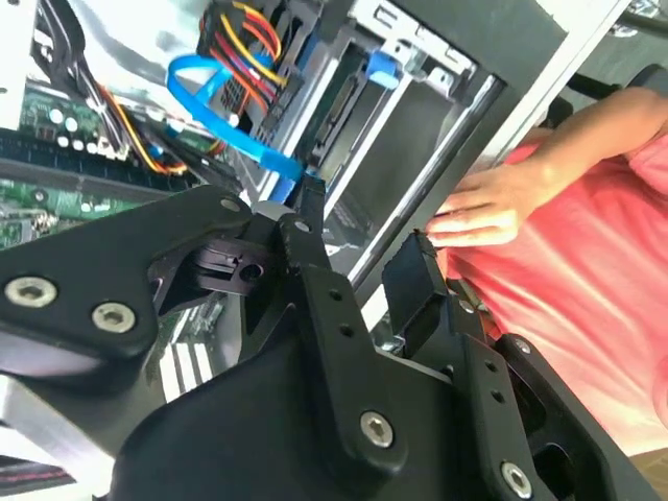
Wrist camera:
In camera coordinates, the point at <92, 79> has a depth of 9.0 in.
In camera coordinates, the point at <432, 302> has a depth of 4.8 in.
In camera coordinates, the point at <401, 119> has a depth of 11.5 in.
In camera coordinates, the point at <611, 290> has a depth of 23.4 in.
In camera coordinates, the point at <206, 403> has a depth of 2.4 in.
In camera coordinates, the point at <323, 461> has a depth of 2.4 in.
